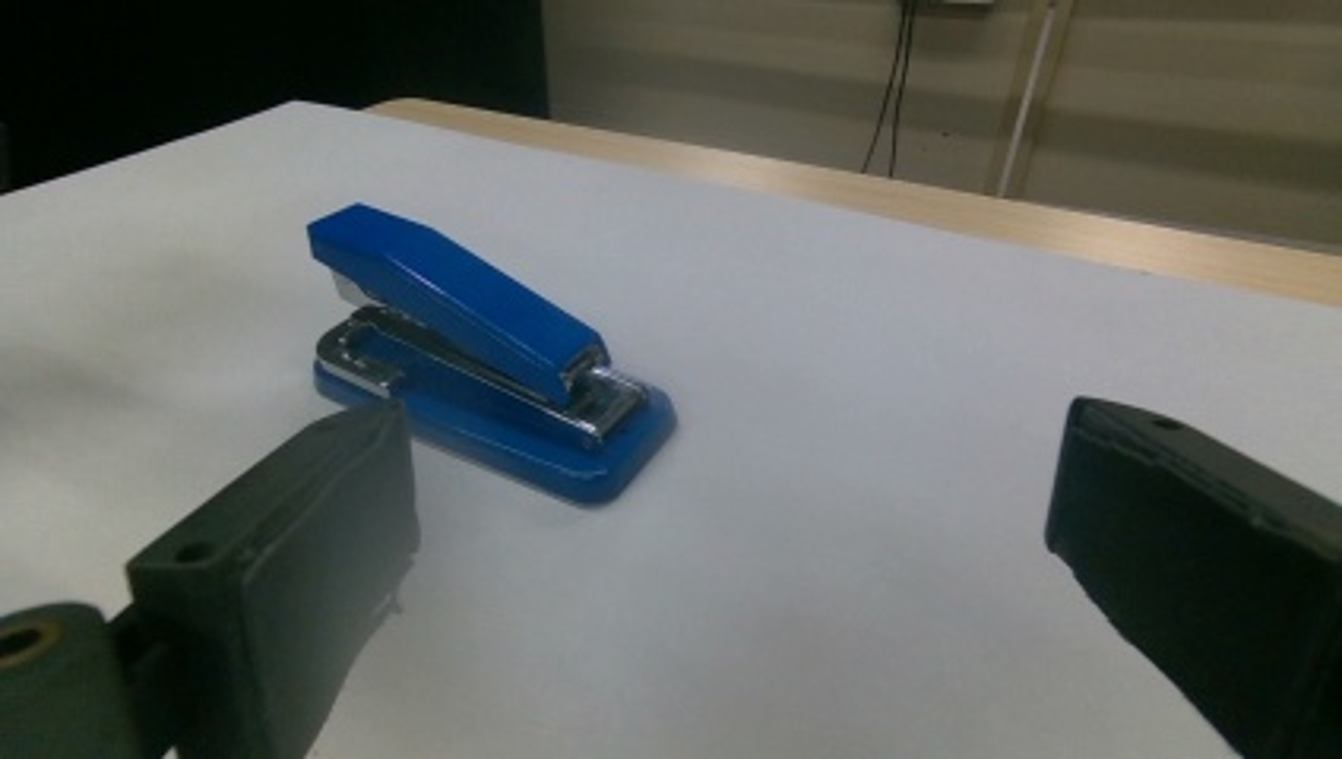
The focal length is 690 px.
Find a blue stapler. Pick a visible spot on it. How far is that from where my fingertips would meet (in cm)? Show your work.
Where the fingertips would meet: pixel (724, 418), depth ≈ 11.2 cm
Blue stapler: pixel (454, 343), depth ≈ 22.5 cm
Forward = object depth - fingertip depth = 22.5 - 11.2 = 11.3 cm
Right of the fingertips ≈ -7.9 cm
Down from the fingertips ≈ -1.8 cm
Distance = sqrt(forward^2 + right^2 + down^2) = sqrt(11.3^2 + (-7.9)^2 + (-1.8)^2) = 13.9 cm
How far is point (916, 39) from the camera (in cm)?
126.3
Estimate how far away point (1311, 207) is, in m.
1.150
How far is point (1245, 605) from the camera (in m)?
0.068
